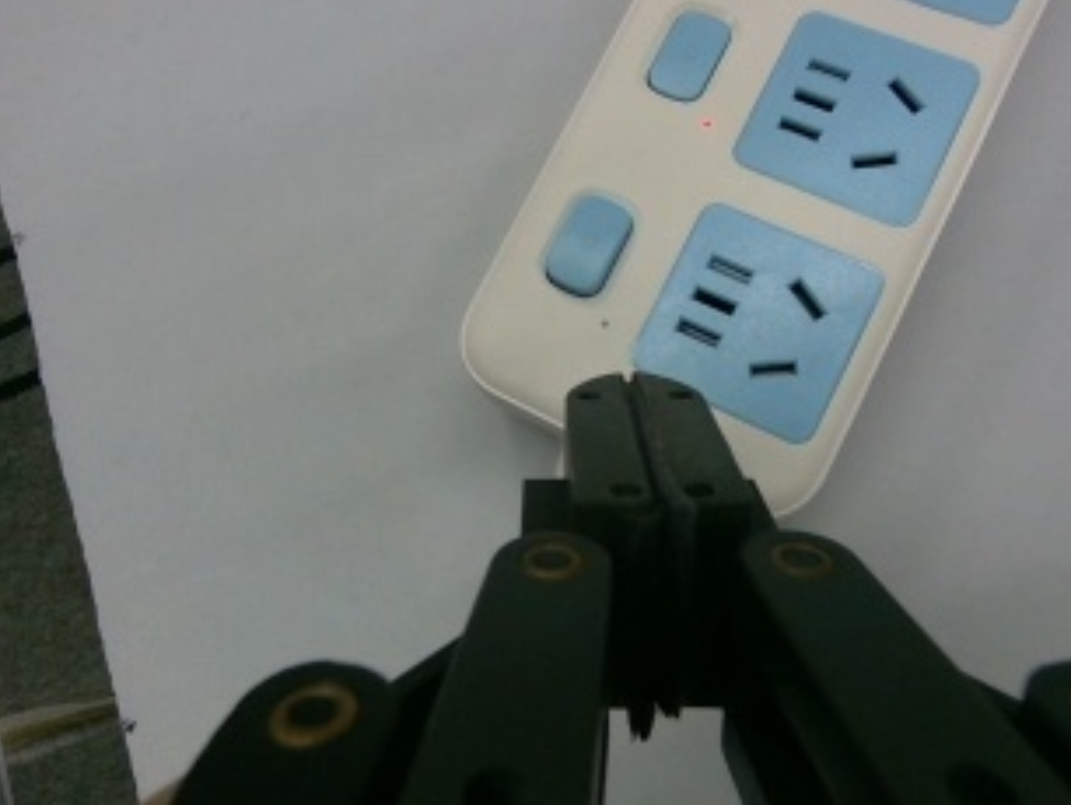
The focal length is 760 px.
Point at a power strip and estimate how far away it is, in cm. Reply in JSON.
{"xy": [736, 190], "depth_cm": 13.7}
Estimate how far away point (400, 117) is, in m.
0.186
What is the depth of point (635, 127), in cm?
14.3
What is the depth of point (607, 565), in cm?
7.2
